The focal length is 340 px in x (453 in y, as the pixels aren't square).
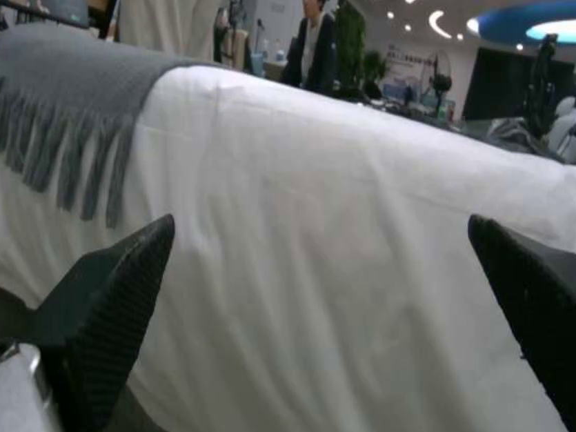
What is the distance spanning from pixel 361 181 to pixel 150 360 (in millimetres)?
287

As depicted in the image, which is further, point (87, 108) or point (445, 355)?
point (87, 108)

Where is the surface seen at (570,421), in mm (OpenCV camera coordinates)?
(68, 37, 78)

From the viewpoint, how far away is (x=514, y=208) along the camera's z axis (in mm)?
234

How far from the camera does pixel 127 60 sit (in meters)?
0.430

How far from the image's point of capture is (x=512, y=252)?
0.323 ft

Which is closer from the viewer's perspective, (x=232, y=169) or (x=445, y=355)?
(x=445, y=355)

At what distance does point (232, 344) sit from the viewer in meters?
0.333

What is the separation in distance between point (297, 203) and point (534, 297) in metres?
0.223

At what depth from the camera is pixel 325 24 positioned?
7.097 feet

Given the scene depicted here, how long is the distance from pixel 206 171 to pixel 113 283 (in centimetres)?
27.2

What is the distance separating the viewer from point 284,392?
308mm

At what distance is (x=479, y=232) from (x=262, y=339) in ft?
0.774

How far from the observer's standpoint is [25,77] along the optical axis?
18.47 inches

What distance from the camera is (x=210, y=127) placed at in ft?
1.179

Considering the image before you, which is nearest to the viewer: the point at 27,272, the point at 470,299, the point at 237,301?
the point at 470,299

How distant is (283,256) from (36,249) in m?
0.358

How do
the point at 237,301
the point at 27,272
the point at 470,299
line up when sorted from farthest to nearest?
the point at 27,272, the point at 237,301, the point at 470,299

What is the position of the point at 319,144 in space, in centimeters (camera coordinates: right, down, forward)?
(3.0, -4.9, 30.7)

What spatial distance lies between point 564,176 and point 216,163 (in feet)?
0.965

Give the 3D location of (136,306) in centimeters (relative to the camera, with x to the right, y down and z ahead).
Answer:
(-4.4, 1.9, 9.7)

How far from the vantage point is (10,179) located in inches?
18.60

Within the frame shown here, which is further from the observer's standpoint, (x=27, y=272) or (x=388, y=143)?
(x=27, y=272)
